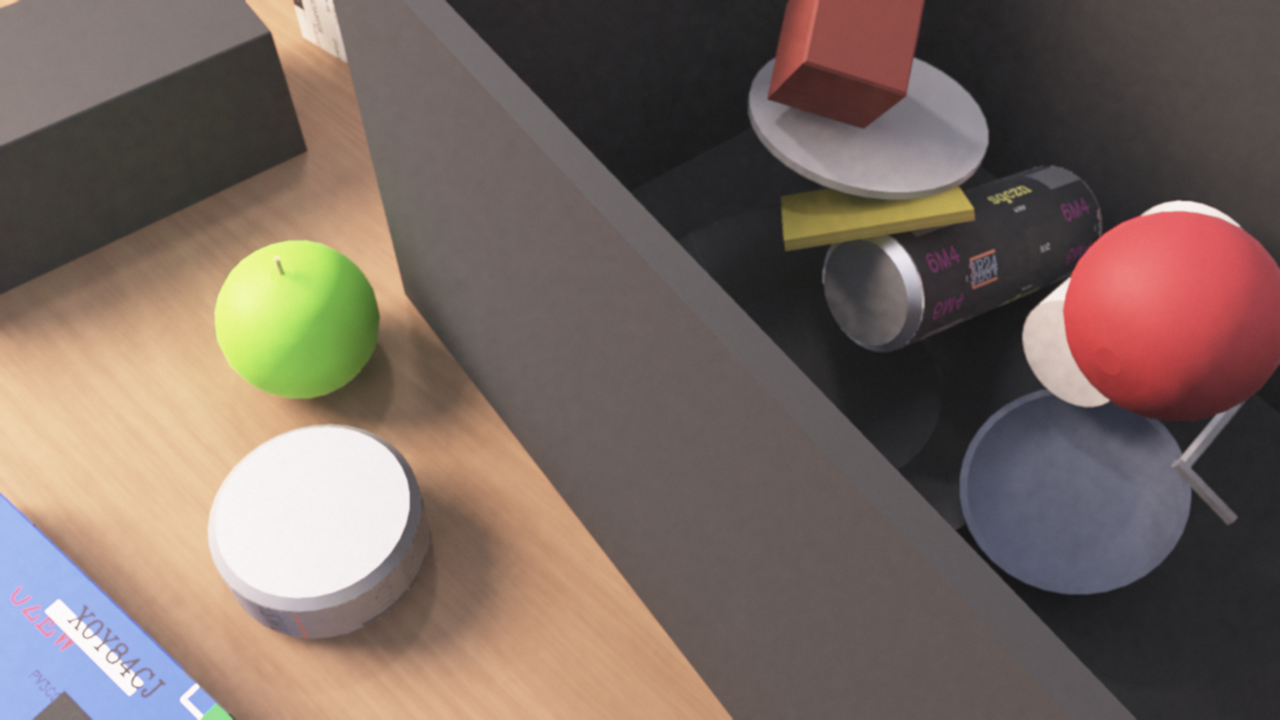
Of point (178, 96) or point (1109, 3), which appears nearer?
point (1109, 3)

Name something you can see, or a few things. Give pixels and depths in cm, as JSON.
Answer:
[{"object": "cube", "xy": [845, 57], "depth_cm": 47.8}, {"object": "coaster", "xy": [887, 148], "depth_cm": 51.7}]

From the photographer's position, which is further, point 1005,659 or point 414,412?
point 414,412

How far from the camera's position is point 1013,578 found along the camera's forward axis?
0.514m

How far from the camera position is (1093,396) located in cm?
48.5

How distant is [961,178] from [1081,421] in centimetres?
11.2

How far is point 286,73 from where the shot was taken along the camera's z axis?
0.694 meters

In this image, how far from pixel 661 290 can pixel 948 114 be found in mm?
258

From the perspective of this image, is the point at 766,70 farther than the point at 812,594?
Yes

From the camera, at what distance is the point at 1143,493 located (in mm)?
494

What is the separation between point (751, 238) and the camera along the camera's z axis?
600mm

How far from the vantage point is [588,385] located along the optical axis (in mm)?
427

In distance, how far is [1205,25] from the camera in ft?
1.622

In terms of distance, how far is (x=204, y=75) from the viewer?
58.7 cm

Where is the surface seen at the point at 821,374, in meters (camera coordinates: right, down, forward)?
(0.084, 0.007, 0.569)

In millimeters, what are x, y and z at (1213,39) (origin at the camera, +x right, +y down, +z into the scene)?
(230, -129, 494)

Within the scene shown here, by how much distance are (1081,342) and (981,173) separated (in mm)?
241

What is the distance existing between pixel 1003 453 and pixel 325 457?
282 mm
